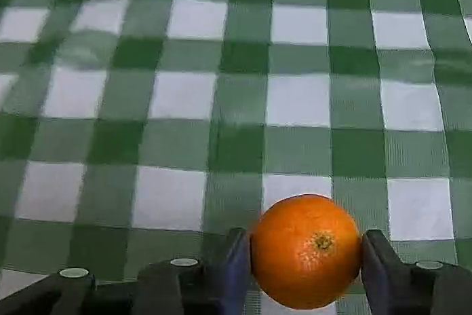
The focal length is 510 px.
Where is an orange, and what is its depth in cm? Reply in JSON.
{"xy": [306, 252], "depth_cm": 14.4}
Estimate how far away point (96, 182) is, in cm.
23.0
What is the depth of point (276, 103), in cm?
26.6
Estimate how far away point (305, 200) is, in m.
0.158
